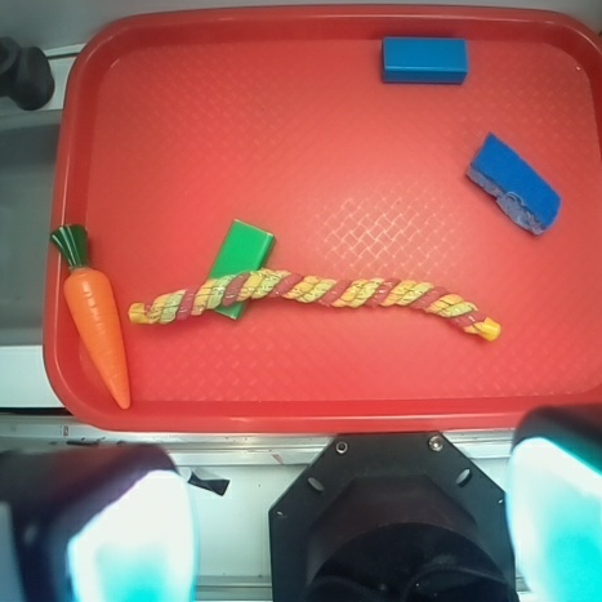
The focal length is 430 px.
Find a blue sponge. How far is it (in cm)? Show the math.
Position in the image: (514, 182)
Edge pixels: (478, 150), (552, 224)
Apparent size = √((552 − 478)² + (224 − 150)²) = 105 px
Real size ≈ 7.0 cm
Depth = focal length × real size / apparent size = 430 × 7.0 / 105 = 28.7 cm
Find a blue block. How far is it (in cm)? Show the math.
Position in the image: (424, 59)
Edge pixels: (383, 61), (468, 61)
Apparent size = 468 − 383 = 85 px
Real size ≈ 6.1 cm
Depth = focal length × real size / apparent size = 430 × 6.1 / 85 = 30.9 cm
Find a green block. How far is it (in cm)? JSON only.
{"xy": [241, 254], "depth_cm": 27.4}
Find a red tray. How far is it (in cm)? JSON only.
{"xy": [288, 138], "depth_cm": 29.7}
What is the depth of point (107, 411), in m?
0.265
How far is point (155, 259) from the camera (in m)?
0.286
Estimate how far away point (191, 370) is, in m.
0.280
